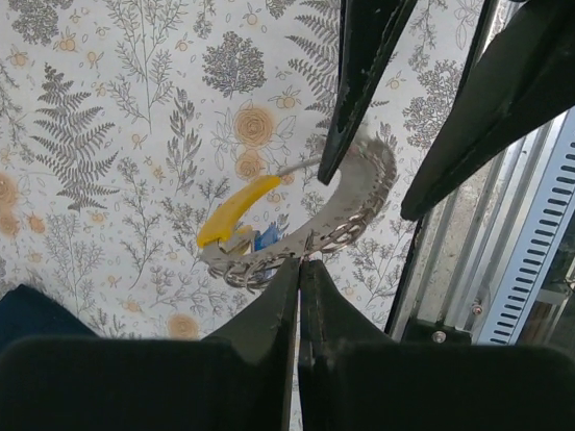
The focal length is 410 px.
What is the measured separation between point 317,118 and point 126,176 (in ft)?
0.71

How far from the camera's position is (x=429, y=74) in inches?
14.18

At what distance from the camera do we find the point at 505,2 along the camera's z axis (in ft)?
1.09

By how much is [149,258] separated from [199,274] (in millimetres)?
61

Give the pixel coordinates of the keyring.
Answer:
[339,221]

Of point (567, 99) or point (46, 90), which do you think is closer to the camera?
point (567, 99)

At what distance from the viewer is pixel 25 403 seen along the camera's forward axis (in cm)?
3.1

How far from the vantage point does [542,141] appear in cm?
36.0

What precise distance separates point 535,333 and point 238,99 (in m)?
0.41

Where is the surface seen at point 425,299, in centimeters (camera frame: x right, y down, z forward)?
(15.0, 9.1, 43.2)

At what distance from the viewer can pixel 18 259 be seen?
508 millimetres

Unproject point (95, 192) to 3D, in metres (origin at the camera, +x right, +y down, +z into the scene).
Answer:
(-0.213, -0.026, 0.459)

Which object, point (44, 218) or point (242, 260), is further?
point (44, 218)

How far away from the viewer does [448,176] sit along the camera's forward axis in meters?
0.12

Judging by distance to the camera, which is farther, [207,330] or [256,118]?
[207,330]

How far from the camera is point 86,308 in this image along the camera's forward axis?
51.4 cm

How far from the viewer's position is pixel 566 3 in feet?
0.27

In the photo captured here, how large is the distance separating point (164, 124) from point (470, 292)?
14.36 inches
